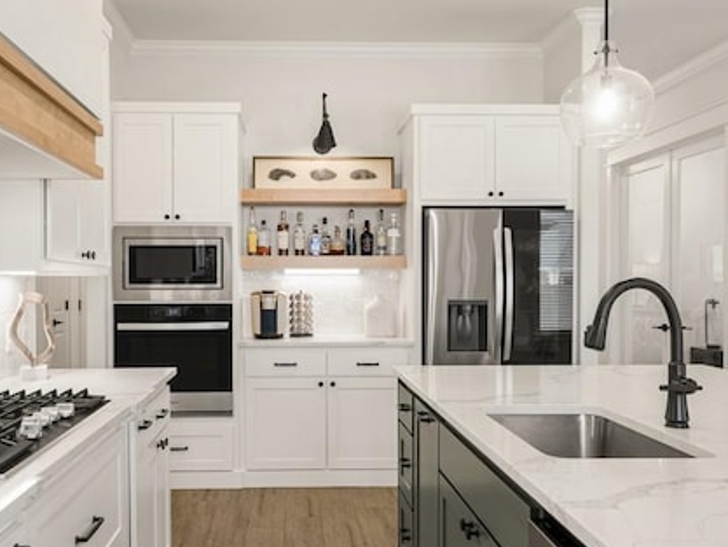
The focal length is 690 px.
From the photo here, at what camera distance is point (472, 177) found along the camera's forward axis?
440 cm

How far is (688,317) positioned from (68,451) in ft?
16.9

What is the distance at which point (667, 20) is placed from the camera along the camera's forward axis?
4.55 meters

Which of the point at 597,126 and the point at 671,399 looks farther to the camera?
the point at 597,126

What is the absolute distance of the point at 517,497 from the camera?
4.54ft

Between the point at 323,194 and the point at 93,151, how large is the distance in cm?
249

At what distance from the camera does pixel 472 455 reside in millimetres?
1721

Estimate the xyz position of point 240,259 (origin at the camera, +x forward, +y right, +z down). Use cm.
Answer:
(436, -79, -9)

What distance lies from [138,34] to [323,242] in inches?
73.7

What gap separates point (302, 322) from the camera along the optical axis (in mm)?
4567

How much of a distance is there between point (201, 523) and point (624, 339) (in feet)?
13.0

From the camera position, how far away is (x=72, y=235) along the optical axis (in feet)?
7.87

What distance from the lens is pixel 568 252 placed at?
4358mm

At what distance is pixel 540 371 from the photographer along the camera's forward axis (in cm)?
272

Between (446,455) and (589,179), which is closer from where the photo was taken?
(446,455)

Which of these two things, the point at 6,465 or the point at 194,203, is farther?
the point at 194,203

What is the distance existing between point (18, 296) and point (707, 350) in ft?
15.5

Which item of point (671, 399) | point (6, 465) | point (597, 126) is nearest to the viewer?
point (6, 465)

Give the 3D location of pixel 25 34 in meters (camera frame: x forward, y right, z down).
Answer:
(1.54, -0.78, -0.55)

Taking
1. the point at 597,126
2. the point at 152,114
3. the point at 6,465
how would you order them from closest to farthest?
the point at 6,465, the point at 597,126, the point at 152,114

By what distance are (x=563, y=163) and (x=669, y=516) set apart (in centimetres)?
362

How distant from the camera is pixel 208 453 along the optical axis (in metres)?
4.21

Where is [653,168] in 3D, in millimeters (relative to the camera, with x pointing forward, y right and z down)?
(5992, 2391, -867)
